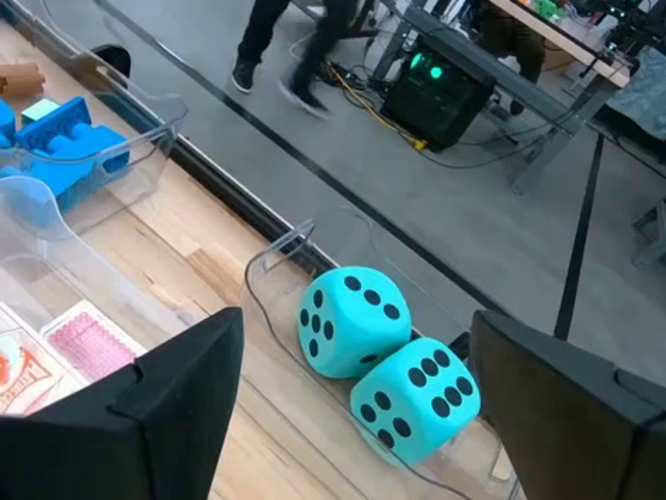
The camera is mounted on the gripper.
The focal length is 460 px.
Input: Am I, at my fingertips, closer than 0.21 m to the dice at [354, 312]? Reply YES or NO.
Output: NO
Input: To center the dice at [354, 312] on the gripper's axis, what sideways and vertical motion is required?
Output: right: 0.023 m, down: 0.135 m
